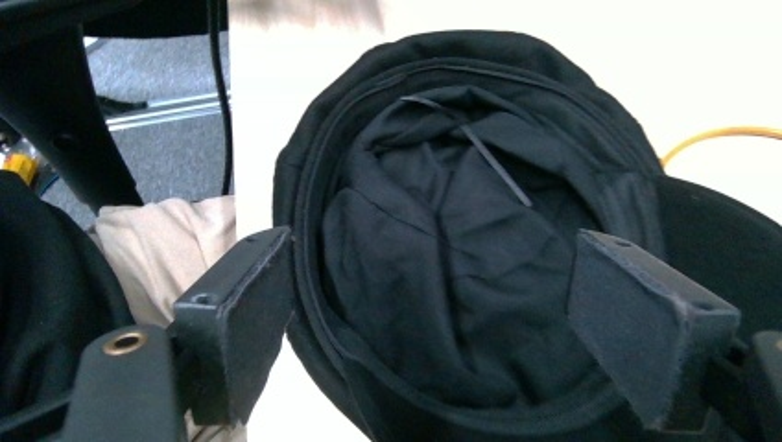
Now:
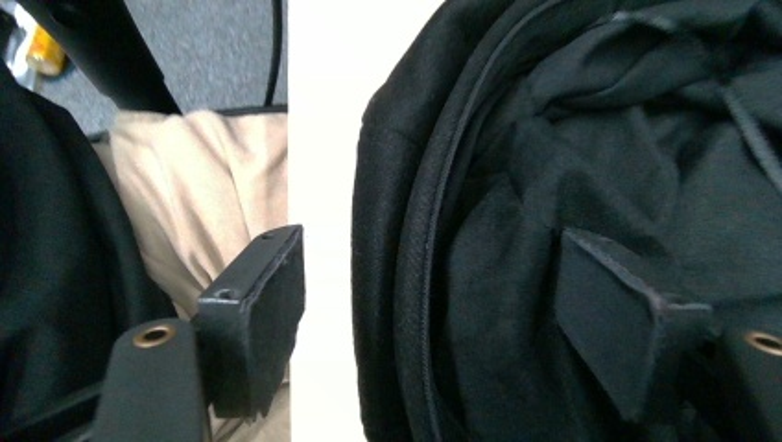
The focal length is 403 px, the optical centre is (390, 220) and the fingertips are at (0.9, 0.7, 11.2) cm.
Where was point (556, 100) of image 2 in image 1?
[376, 141]
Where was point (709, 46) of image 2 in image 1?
[455, 110]
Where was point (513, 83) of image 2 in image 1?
[354, 137]
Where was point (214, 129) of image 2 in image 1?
[182, 209]
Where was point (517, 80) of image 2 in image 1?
[355, 136]
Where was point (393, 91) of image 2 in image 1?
[290, 146]
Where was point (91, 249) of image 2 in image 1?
[88, 295]
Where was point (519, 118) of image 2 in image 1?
[356, 152]
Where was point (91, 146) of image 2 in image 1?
[84, 232]
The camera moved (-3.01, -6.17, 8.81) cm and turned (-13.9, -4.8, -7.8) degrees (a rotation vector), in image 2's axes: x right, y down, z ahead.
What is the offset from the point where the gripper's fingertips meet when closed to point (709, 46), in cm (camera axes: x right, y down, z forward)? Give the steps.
In image 1: (455, 110)
Lens distortion: small
Without the rotation = (455, 110) rotated by (13.9, 4.8, 7.8) degrees = (522, 6)
Disparity in x = 522 - 709 = -187 px
Pixels from centre = 522 - 390 = 132 px
Depth = (focal length * move right - pixels from centre * move ahead) / disparity = (403 * (-3.01) - 132 * 8.81) / (-187) = (-1213.03 - 1162.92) / (-187) = -2375.95 / (-187) = 12.7 cm
Right of the camera: about 10.2 cm
Down from the camera: about -5.6 cm
Offset = (right, down, depth) - fingertips = (10.2, -5.6, 12.7) - (0.9, 0.7, 11.2) = (9.3, -6.3, 1.5) cm
Between the fingers? no
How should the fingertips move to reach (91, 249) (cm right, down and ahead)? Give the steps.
In image 1: (88, 295)
Lens distortion: small
Without the rotation = (88, 295) rotated by (13.9, 4.8, 7.8) degrees = (138, 158)
Disparity in y = 158 - 249 = -91 px
Pixels from centre = 158 - 220 = -62 px
Depth = (focal length * move down - pixels from centre * move ahead) / disparity = (403 * (-6.17) - (-62) * 8.81) / (-91) = (-2486.51 - (-546.22)) / (-91) = -1940.29 / (-91) = 21.3 cm
Right of the camera: about -16.0 cm
Down from the camera: about 1.6 cm
Offset = (right, down, depth) - fingertips = (-16.0, 1.6, 21.3) - (0.9, 0.7, 11.2) = (-16.9, 0.9, 10.1) cm
Between the fingers? no
